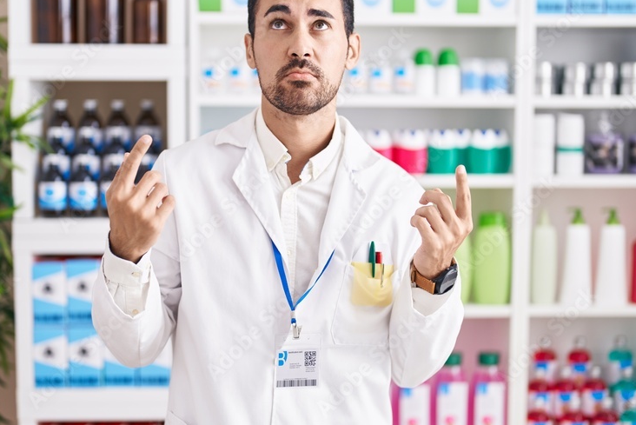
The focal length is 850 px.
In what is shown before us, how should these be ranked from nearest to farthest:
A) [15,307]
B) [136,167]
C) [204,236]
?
1. [136,167]
2. [204,236]
3. [15,307]

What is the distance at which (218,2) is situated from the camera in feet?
9.18

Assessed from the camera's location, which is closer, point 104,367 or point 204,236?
point 204,236

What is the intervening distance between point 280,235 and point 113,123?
4.36ft

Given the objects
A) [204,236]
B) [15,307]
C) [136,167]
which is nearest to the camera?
[136,167]

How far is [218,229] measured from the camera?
1.68m

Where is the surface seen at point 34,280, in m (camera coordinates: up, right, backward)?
(-0.22, -0.92, -2.71)

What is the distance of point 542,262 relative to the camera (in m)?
3.01

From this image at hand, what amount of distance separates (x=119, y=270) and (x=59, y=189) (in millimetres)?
1336

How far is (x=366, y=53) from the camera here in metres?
3.13

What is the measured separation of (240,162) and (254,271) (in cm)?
24

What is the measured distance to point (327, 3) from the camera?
1667 millimetres

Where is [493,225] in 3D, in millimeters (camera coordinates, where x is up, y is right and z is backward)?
(-45, 609, -2945)

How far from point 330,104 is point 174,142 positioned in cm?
113

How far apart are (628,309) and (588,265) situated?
0.67 ft

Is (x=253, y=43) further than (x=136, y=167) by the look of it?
Yes

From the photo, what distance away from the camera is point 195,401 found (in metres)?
1.63

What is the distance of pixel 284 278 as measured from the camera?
1.62 m

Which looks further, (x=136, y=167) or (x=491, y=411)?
(x=491, y=411)

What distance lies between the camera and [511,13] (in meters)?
2.88

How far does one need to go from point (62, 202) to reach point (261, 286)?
129 centimetres

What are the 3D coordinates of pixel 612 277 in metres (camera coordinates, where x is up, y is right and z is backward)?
(-0.23, 1.04, -3.01)

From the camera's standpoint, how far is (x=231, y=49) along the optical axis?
9.93 feet
